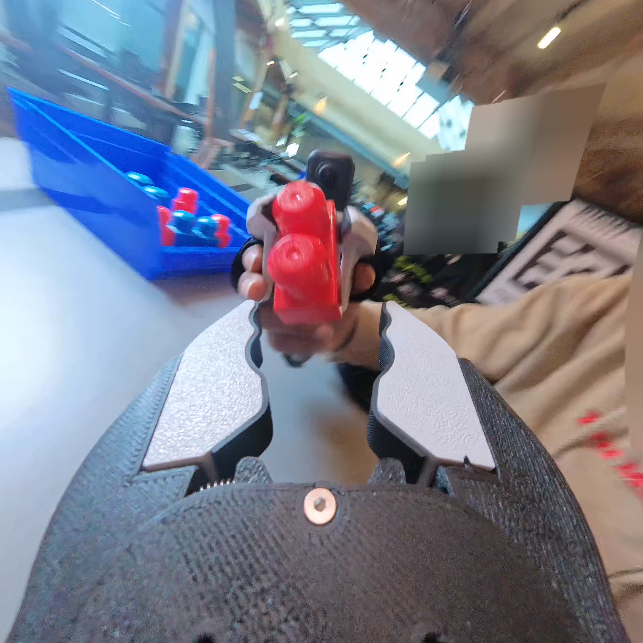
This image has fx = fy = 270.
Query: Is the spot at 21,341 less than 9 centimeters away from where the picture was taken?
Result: no
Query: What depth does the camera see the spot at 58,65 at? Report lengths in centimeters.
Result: Its depth is about 255.7 centimeters.
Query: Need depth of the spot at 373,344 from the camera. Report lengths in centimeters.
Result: 32.2 centimeters or so.
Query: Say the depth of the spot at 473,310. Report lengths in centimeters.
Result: The spot at 473,310 sits about 42.6 centimeters away.
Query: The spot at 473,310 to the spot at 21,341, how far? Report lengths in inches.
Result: Roughly 20.3 inches in a straight line.
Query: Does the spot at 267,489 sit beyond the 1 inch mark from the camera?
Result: yes
